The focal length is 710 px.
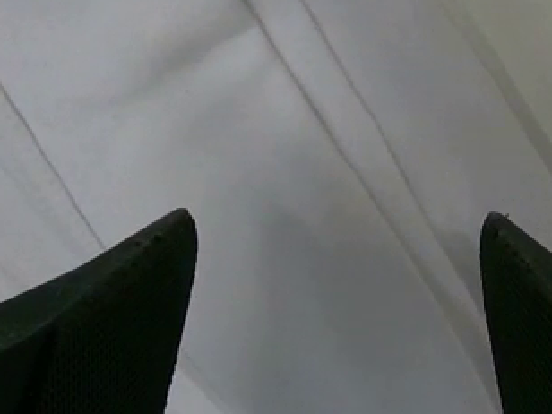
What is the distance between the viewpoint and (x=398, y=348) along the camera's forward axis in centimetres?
21.6

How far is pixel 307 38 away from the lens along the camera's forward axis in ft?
0.613

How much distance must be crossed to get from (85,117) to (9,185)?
29 millimetres

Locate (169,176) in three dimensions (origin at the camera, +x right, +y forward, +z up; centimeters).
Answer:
(-2.9, 20.1, 0.9)

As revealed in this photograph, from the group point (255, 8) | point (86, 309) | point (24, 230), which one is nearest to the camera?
point (86, 309)

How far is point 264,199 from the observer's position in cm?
20.2

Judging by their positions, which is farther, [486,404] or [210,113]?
[486,404]

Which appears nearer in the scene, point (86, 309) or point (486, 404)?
point (86, 309)

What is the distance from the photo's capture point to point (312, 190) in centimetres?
20.1

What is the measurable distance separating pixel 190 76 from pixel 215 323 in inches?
2.90

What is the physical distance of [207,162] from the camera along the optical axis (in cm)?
19.9

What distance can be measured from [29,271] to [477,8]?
146mm

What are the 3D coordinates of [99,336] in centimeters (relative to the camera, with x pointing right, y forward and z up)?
(-2.4, 10.2, -1.7)

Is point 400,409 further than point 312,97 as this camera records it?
Yes

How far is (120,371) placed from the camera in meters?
0.111

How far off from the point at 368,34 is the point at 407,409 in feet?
0.384

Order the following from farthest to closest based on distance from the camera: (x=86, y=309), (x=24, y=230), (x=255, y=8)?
(x=24, y=230) → (x=255, y=8) → (x=86, y=309)

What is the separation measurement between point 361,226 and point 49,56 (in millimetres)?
97

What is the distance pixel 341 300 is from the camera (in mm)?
211

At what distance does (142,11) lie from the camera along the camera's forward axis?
18.7 cm

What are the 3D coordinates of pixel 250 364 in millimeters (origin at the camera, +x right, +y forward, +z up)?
(-7, 220, -47)

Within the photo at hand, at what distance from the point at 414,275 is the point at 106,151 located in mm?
95

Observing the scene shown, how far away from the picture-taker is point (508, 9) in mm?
181
